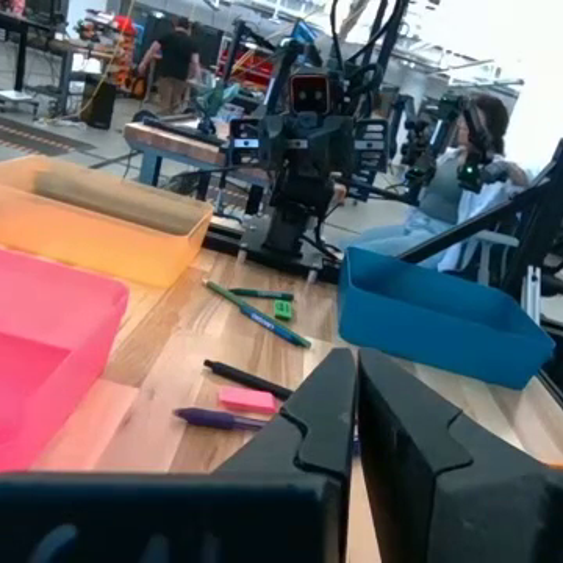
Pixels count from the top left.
[request] how far do the fingers have to go forward to get to the pink eraser
[cm] No need to be exact.
[reply] 27
[request] In the tool frame, what is the left/right and up/down move toward the pink eraser (cm)? No need to be exact.
[reply] 7 to the left / 18 down
